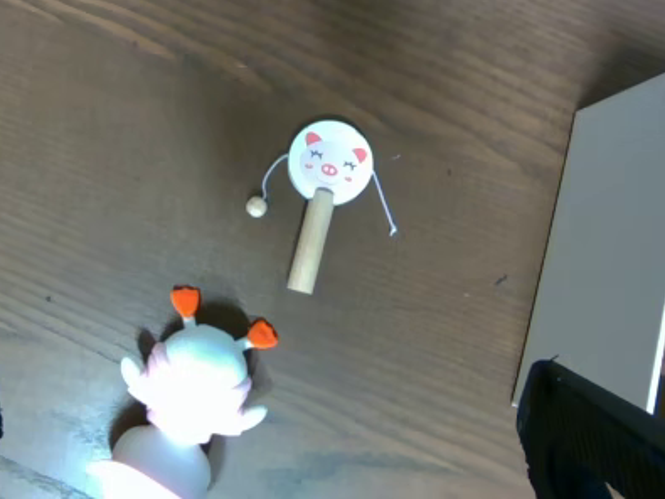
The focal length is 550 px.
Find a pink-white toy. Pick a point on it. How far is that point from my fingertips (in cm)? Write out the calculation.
Where the fingertips would meet: at (246, 390), depth ≈ 9.5 cm
Pink-white toy: at (192, 380), depth ≈ 26.9 cm
Ahead = object depth − fingertip depth = 26.9 − 9.5 = 17.4 cm
Right of the fingertips ≈ -2.8 cm
Down from the fingertips ≈ 5.6 cm
Distance = √(ahead² + right² + down²) = √(17.4² + (-2.8)² + 5.6²) = 18.5 cm
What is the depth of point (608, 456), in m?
0.069
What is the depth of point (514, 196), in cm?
33.7
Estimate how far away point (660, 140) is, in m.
0.262
